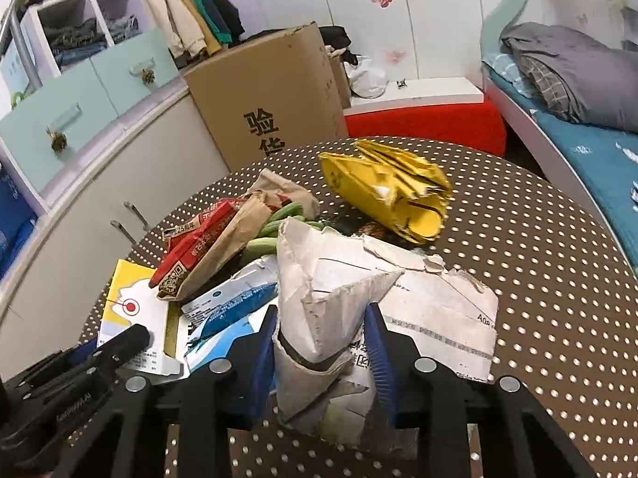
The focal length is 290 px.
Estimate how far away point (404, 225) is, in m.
0.196
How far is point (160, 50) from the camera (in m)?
0.777
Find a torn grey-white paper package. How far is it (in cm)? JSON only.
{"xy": [431, 311], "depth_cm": 12.5}
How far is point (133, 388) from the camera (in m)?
0.061
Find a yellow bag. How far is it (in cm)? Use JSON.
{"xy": [397, 187], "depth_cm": 18.0}
